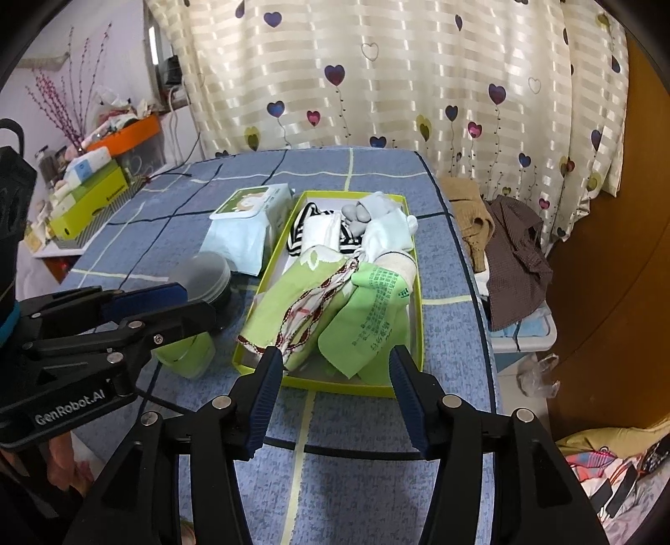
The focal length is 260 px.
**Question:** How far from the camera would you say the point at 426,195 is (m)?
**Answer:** 0.399 m

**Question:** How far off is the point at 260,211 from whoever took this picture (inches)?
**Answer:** 11.0 in

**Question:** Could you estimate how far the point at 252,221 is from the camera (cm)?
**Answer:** 26.9 cm

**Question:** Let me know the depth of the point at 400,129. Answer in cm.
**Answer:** 60.1 cm

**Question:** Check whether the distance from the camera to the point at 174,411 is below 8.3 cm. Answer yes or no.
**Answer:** no

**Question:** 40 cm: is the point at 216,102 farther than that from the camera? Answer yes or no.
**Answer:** yes

